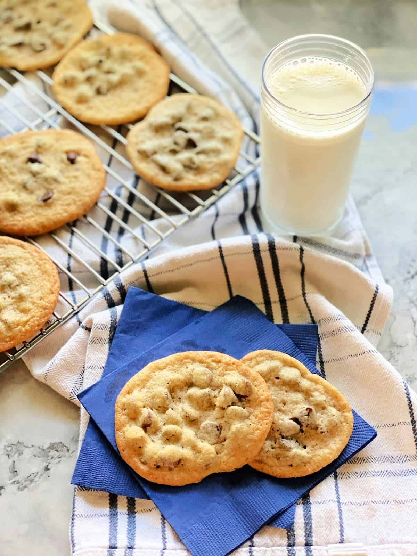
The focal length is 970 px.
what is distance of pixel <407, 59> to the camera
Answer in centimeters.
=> It's about 73.5 centimeters away.
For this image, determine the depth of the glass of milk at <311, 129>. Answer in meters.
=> 0.574 meters from the camera.
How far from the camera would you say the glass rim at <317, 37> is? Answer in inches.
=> Roughly 23.5 inches from the viewpoint.
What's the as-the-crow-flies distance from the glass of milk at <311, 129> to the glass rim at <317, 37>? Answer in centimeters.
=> 6.5 centimeters
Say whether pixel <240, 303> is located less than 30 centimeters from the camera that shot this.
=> Nope.
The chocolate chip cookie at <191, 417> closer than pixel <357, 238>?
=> Yep.
